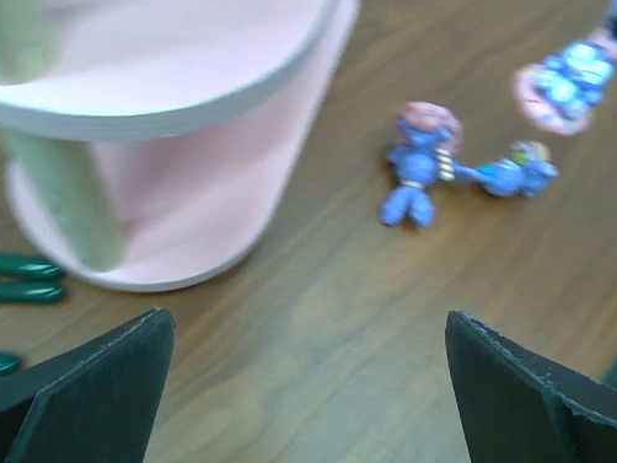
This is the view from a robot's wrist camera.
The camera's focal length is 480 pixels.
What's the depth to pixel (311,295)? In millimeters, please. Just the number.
347

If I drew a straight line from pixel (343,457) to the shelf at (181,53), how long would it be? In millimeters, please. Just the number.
253

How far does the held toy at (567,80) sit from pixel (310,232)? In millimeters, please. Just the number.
216

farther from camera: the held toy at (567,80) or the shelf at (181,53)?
held toy

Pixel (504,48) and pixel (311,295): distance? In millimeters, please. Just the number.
359

